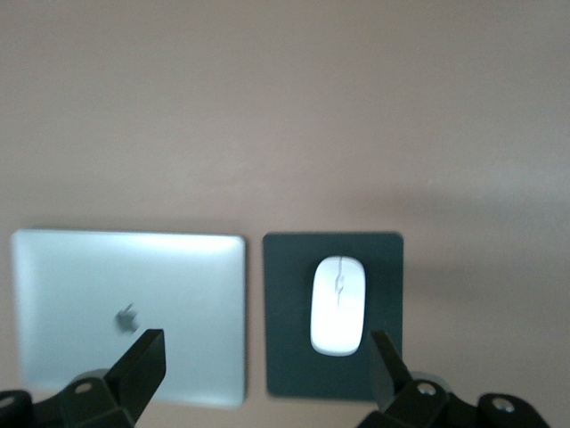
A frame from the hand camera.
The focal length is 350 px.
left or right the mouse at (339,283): right
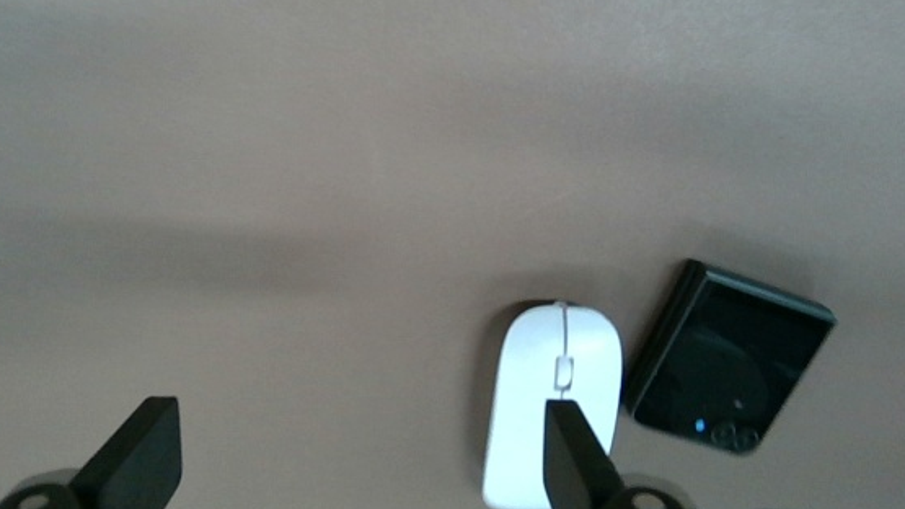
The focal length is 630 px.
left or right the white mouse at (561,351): right
